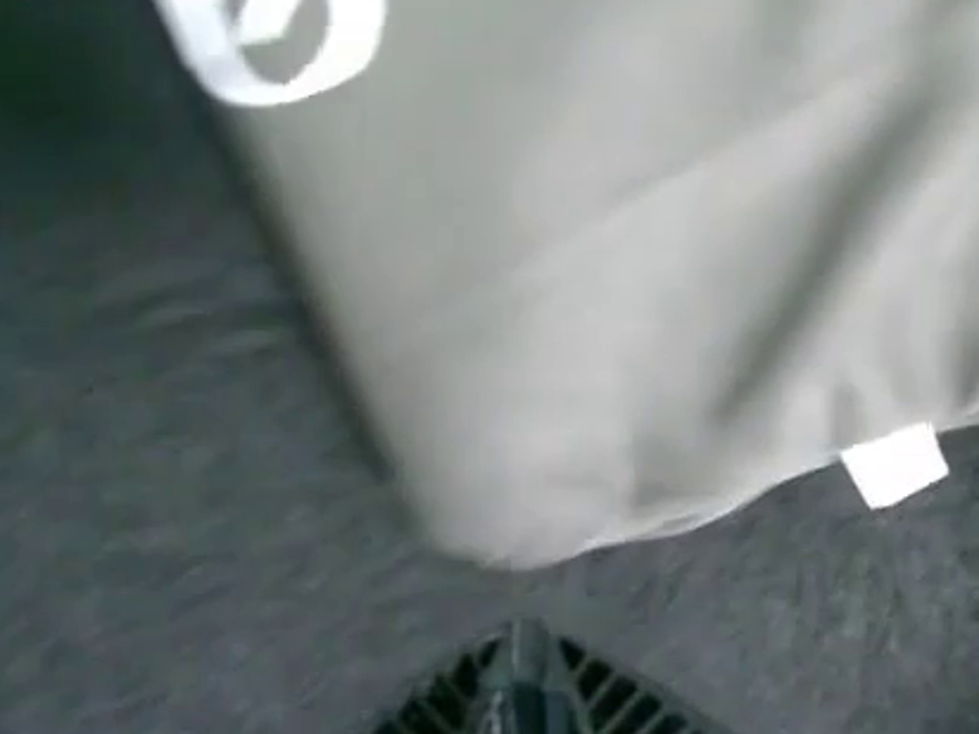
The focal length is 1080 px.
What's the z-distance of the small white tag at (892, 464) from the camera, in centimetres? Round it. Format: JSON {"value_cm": 22}
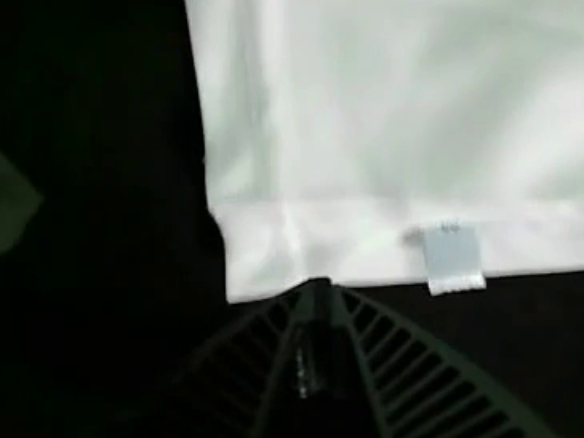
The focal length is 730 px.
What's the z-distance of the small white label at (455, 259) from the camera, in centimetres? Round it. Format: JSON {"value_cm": 18}
